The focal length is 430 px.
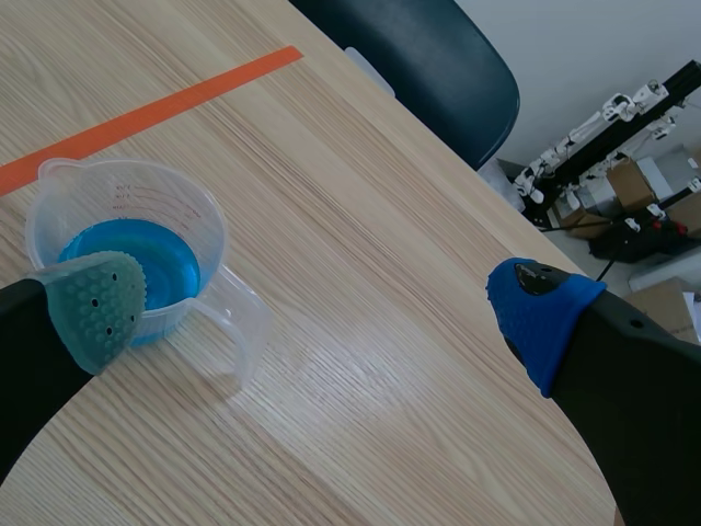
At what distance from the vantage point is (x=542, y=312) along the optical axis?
3.73 inches

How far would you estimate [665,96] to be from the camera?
135.3cm

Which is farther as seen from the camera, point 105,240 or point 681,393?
point 105,240

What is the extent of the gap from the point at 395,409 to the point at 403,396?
0.043 feet

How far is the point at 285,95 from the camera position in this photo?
0.441m

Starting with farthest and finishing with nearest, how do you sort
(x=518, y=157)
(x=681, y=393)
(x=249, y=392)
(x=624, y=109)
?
(x=518, y=157)
(x=624, y=109)
(x=249, y=392)
(x=681, y=393)

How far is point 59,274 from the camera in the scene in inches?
3.30

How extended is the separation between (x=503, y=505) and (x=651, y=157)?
6.727 ft

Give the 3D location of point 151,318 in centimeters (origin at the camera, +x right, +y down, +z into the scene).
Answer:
(-10.1, 2.8, 20.8)

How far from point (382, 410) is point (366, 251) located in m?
0.140

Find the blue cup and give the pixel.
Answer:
(126, 248)

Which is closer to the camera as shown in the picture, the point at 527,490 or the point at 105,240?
the point at 105,240

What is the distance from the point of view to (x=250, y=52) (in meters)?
0.448

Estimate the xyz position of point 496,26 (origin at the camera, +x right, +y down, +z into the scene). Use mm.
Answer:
(398, -668, 1210)

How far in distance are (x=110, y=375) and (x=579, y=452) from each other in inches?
15.79

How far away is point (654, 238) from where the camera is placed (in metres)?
1.766

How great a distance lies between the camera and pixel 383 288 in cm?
38.3

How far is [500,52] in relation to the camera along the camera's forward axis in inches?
50.51
